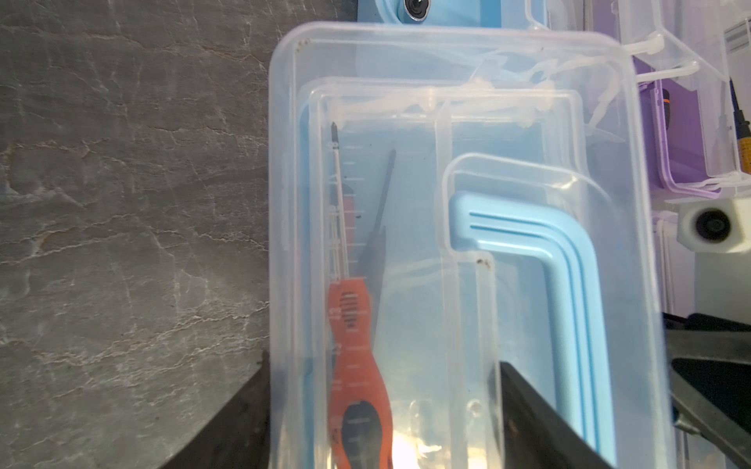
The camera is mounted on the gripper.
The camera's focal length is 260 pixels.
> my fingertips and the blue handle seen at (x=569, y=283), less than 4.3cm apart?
no
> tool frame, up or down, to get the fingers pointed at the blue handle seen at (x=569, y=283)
up
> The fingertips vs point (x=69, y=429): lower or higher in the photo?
higher
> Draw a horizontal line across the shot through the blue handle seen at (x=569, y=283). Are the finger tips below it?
yes
